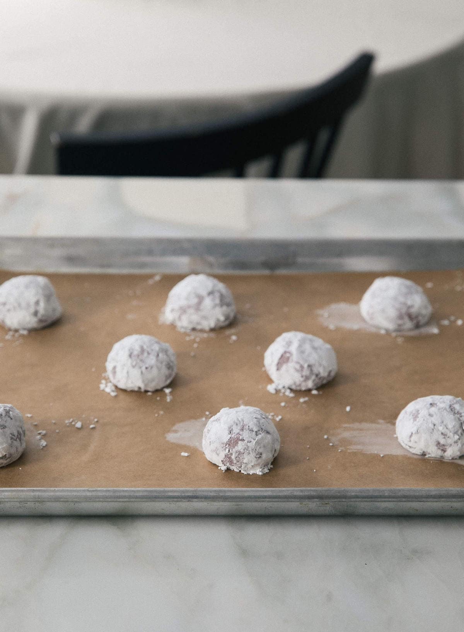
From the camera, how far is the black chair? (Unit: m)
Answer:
1.59 metres
